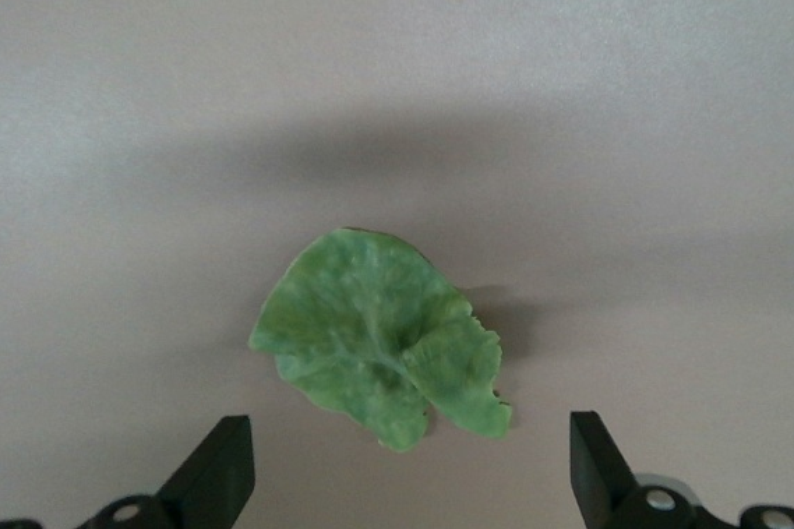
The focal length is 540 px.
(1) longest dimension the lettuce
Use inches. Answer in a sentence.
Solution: The actual length of the lettuce is close to 5.1 inches.
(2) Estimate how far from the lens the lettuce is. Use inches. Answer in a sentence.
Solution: The lettuce has a depth from the camera of 10.0 inches.
